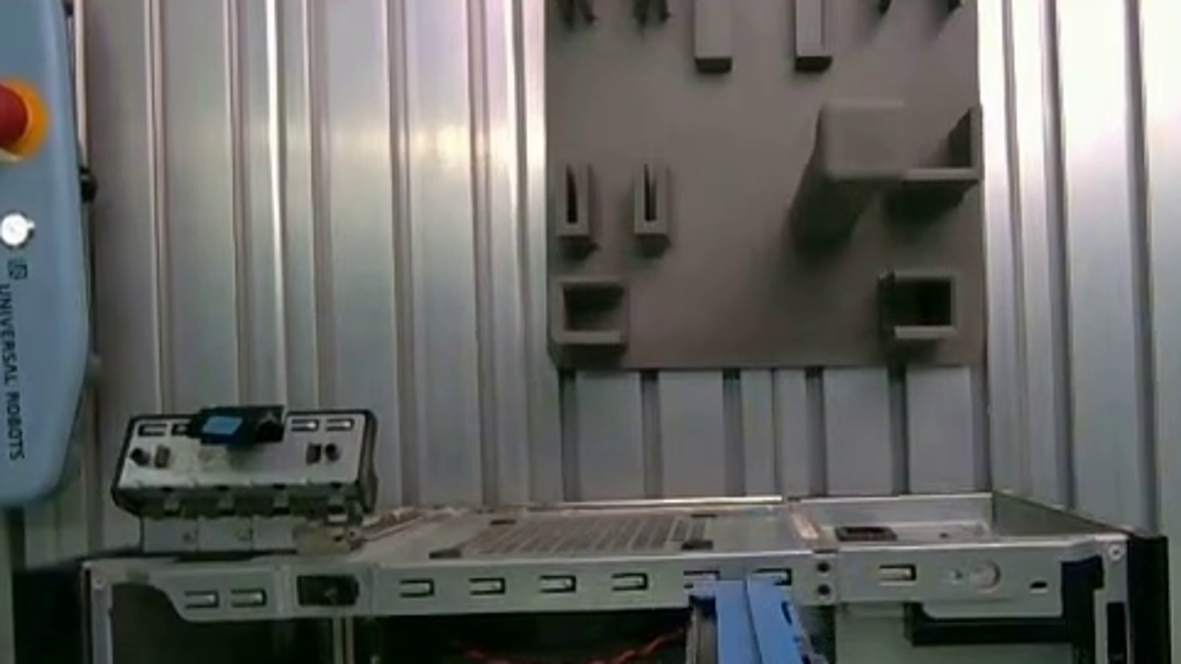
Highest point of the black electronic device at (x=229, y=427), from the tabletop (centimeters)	14.4
